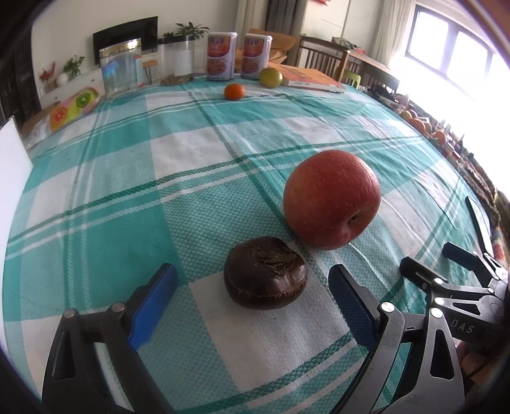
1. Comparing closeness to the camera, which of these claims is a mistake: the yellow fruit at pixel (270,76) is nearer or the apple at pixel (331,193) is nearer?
the yellow fruit is nearer
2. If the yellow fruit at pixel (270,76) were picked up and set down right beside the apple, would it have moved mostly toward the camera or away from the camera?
toward the camera
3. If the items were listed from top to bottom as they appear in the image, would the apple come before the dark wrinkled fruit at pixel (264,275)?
yes
